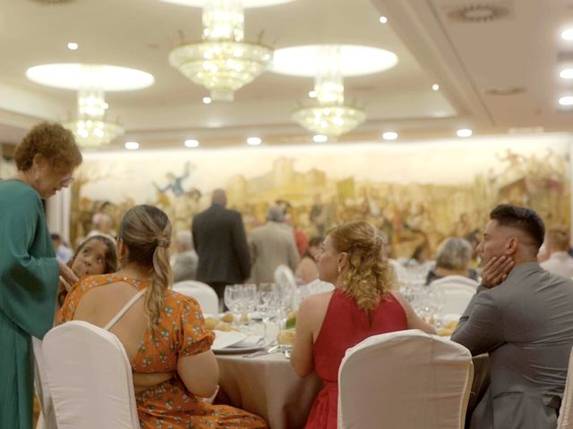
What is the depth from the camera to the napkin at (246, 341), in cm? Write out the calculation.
Opposite edges: (229, 345), (264, 343)
Real span across the line of sight ~ 18.2 cm
Span in the image = sqrt((264 - 229)**2 + (345 - 343)**2) = 35 px
Focal length ~ 850 px
Depth = focal length * real span / span in the image = 850 * 18.2 / 35 = 442.0 cm
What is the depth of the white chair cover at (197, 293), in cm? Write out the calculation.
Opposite edges: (177, 282), (217, 314)
Real span across the line of sight ~ 43.2 cm
Span in the image = sqrt((217 - 177)**2 + (314 - 282)**2) = 51 px
Depth = focal length * real span / span in the image = 850 * 43.2 / 51 = 720.0 cm
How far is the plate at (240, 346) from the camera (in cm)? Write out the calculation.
Opposite edges: (213, 352), (265, 342)
Real span across the line of sight ~ 25.8 cm
Span in the image = sqrt((265 - 213)**2 + (352 - 342)**2) = 53 px
Depth = focal length * real span / span in the image = 850 * 25.8 / 53 = 413.8 cm
